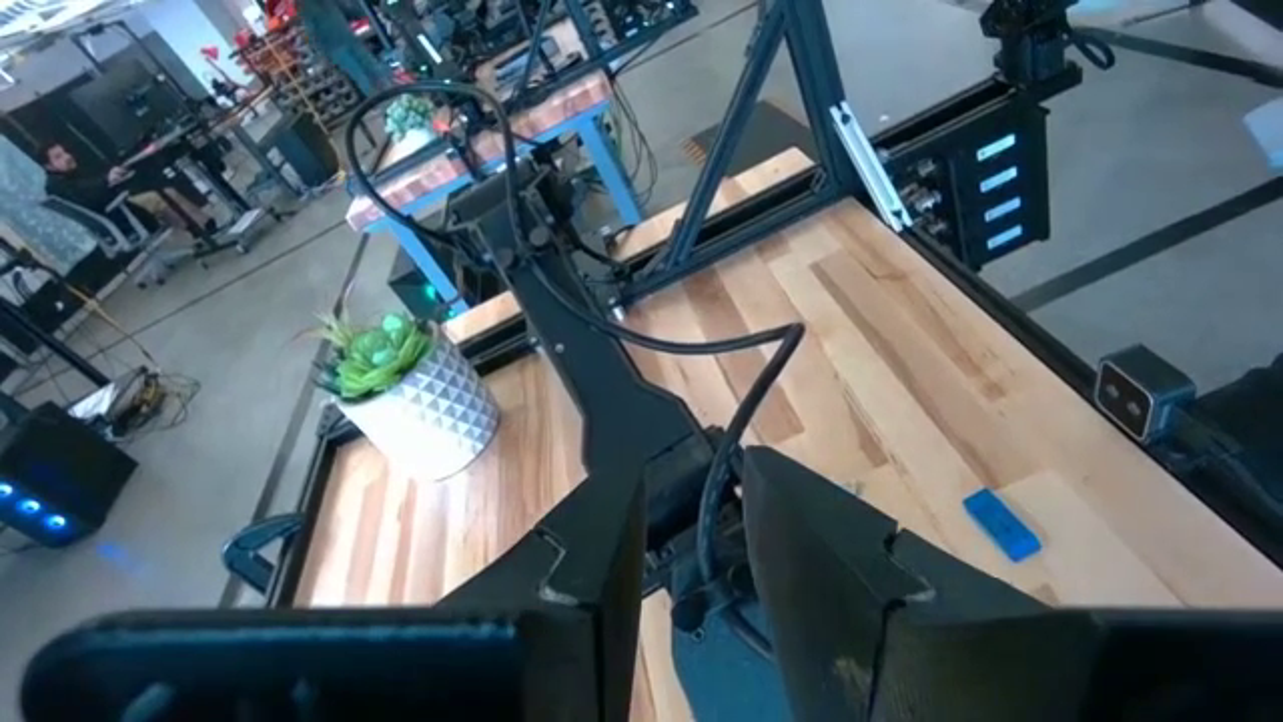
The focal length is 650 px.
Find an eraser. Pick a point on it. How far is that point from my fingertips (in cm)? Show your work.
Where the fingertips would meet: pixel (706, 480), depth: about 11.0 cm
Eraser: pixel (1005, 528), depth: about 41.9 cm
Forward = object depth - fingertip depth = 41.9 - 11.0 = 30.9 cm
Right of the fingertips: about 22.3 cm
Down from the fingertips: about 8.6 cm
Straight-line distance = sqrt(forward^2 + right^2 + down^2) = sqrt(30.9^2 + 22.3^2 + 8.6^2) = 39.1 cm
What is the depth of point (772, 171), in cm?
86.8
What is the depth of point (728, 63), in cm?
377.1
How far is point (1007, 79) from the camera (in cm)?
77.0
